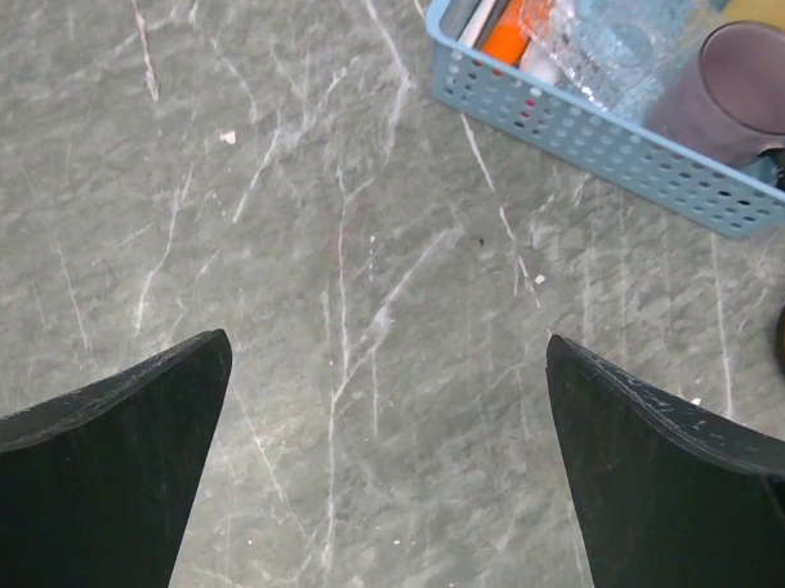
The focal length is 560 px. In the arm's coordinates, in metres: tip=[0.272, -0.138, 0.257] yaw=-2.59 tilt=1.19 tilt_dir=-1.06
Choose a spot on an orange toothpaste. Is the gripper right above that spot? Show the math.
Orange toothpaste: at (507, 43)
Where the gripper would land: (366, 411)
Offset right in the picture ~ 0.099 m
Offset up in the picture ~ 0.275 m
Picture right, in the arm's axes = (cos(yaw), sin(yaw)) = (cos(-2.59), sin(-2.59)) = (-0.852, -0.524)
Picture up, in the arm's axes = (-sin(yaw), cos(yaw)) = (0.524, -0.852)
Move = offset right * picture right + offset up * picture up = 0.099 * (-0.852, -0.524) + 0.275 * (0.524, -0.852) = (0.060, -0.286) m
New position = tip + move = (0.272, -0.138) + (0.060, -0.286) = (0.332, -0.424) m
Distance to move = sqrt(0.060**2 + (-0.286)**2) = 0.292 m
Lined up (within 0.02 m)? 0.292 >= 0.02, so no
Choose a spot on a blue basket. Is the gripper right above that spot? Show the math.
Blue basket: at (730, 200)
Where the gripper would land: (366, 411)
Offset right in the picture ~ 0.246 m
Offset up in the picture ~ 0.142 m
Picture right, in the arm's axes = (cos(yaw), sin(yaw)) = (cos(-2.59), sin(-2.59)) = (-0.852, -0.524)
Picture up, in the arm's axes = (-sin(yaw), cos(yaw)) = (0.524, -0.852)
Move = offset right * picture right + offset up * picture up = 0.246 * (-0.852, -0.524) + 0.142 * (0.524, -0.852) = (-0.135, -0.250) m
New position = tip + move = (0.272, -0.138) + (-0.135, -0.250) = (0.137, -0.388) m
Distance to move = sqrt((-0.135)**2 + (-0.250)**2) = 0.284 m
Lined up (within 0.02 m)? 0.284 >= 0.02, so no
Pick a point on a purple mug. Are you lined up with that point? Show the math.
Purple mug: at (741, 101)
Where the gripper would land: (366, 411)
Offset right in the picture ~ 0.245 m
Offset up in the picture ~ 0.202 m
Picture right, in the arm's axes = (cos(yaw), sin(yaw)) = (cos(-2.59), sin(-2.59)) = (-0.852, -0.524)
Picture up, in the arm's axes = (-sin(yaw), cos(yaw)) = (0.524, -0.852)
Move = offset right * picture right + offset up * picture up = 0.245 * (-0.852, -0.524) + 0.202 * (0.524, -0.852) = (-0.103, -0.300) m
New position = tip + move = (0.272, -0.138) + (-0.103, -0.300) = (0.169, -0.438) m
Distance to move = sqrt((-0.103)**2 + (-0.300)**2) = 0.317 m
Lined up (within 0.02 m)? 0.317 >= 0.02, so no
